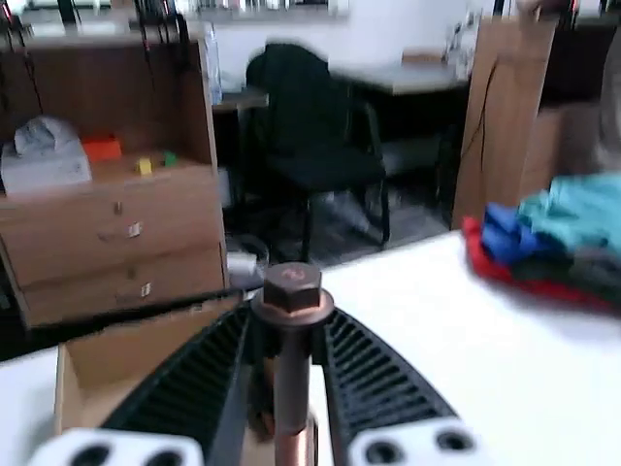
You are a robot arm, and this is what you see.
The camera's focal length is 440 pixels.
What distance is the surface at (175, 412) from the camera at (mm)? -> 86
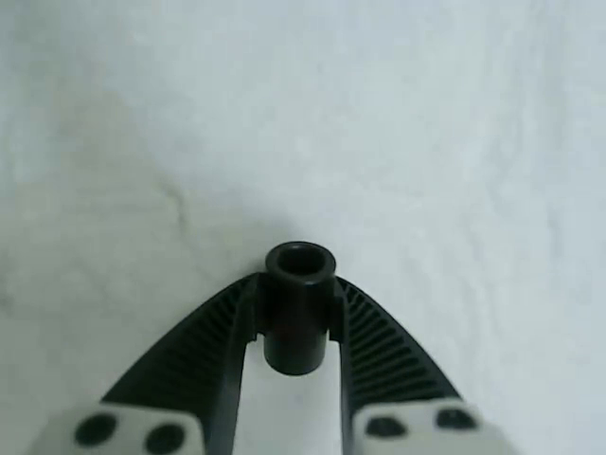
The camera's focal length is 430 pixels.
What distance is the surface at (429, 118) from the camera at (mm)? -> 128
